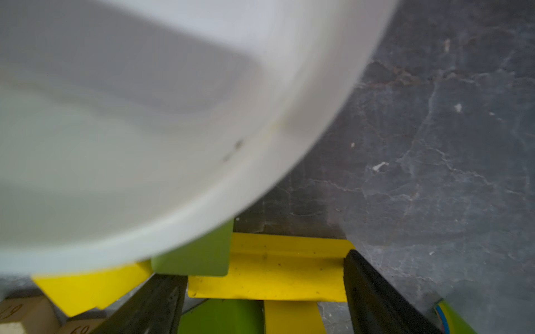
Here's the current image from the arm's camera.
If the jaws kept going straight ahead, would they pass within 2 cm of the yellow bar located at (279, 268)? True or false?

true

